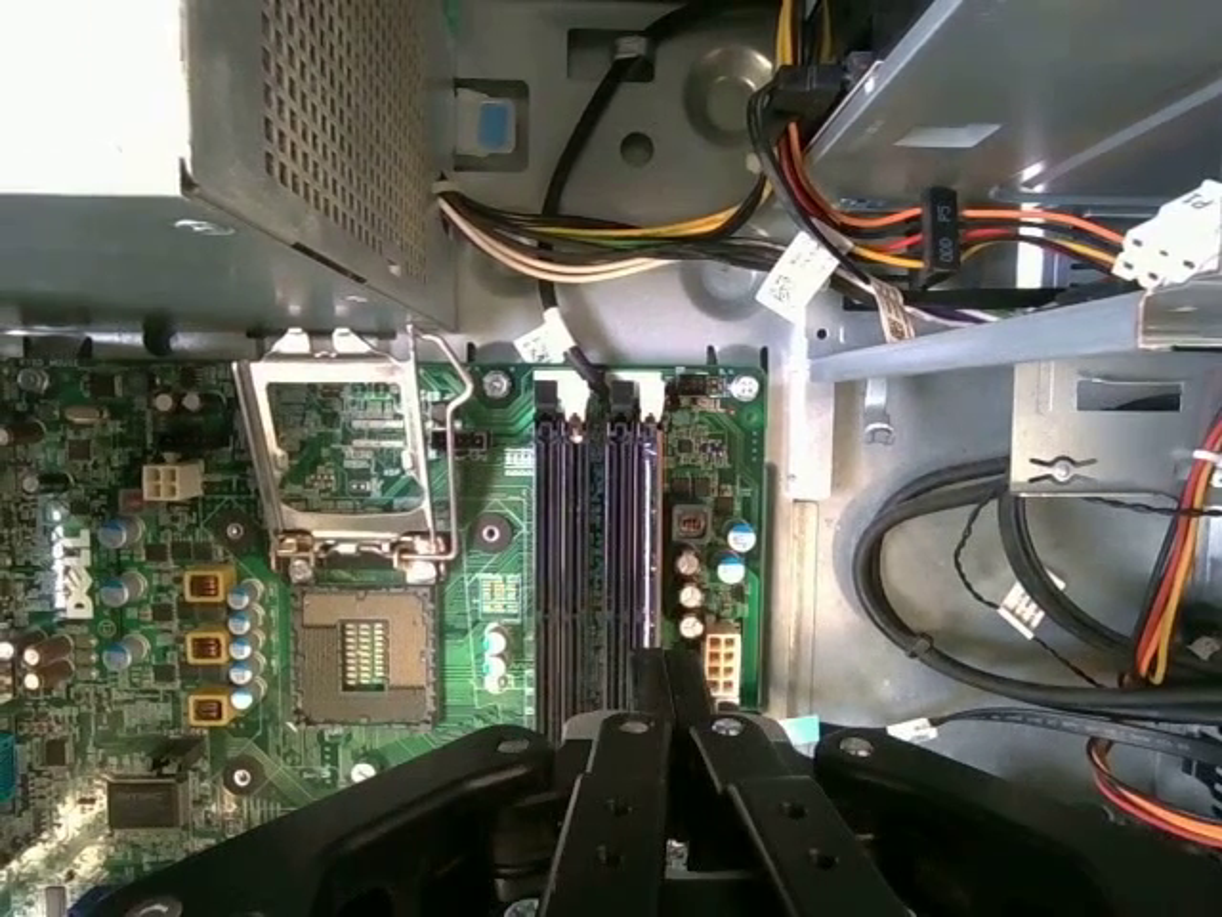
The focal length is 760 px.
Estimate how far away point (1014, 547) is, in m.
0.21
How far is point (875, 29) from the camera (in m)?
0.14
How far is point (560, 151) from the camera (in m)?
0.22
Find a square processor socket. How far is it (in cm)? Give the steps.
Pixel: (365, 660)
Opposite edges: (296, 657), (432, 657)
Size in pixels = 432 - 296 = 136 px
Real size ≈ 4.0 cm
Depth = focal length * real size / size in pixels = 760 * 4.0 / 136 = 22.4 cm
